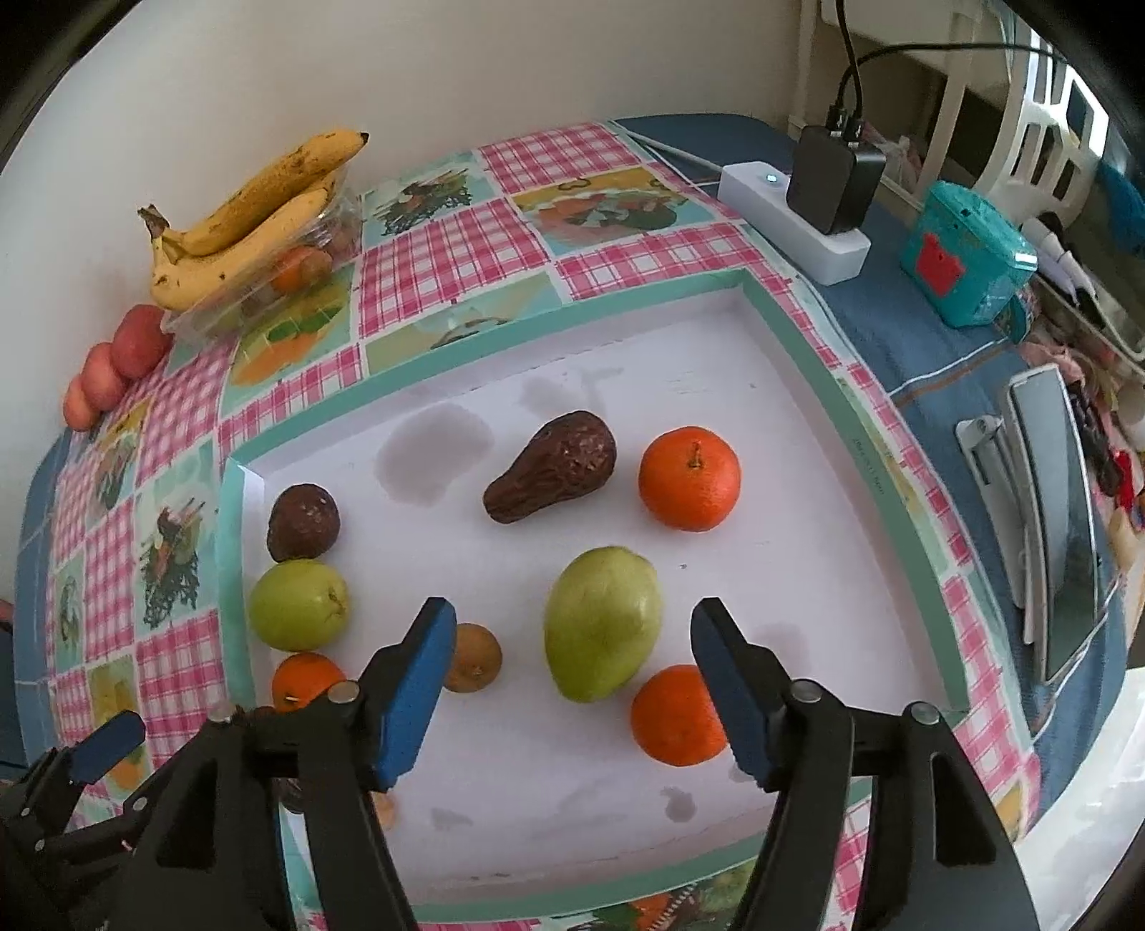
farther object (the brown fruit @ (566, 460) | the orange @ (678, 728)) - the brown fruit
the brown fruit @ (566, 460) long side - 5.4 cm
width across the brown fruit @ (566, 460) - 2.7 cm
breadth of the green pear @ (606, 606) - 3.8 cm
the orange @ (678, 728) to the small tan round fruit @ (474, 667) dist - 7.1 cm
